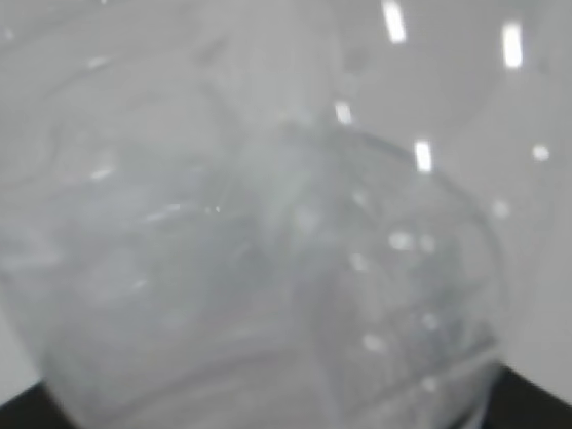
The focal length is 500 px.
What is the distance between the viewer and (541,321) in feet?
0.77

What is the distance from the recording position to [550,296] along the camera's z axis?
0.774 feet

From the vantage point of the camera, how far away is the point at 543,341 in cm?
23.0

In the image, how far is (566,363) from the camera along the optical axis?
22.4cm

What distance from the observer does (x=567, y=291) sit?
234 millimetres
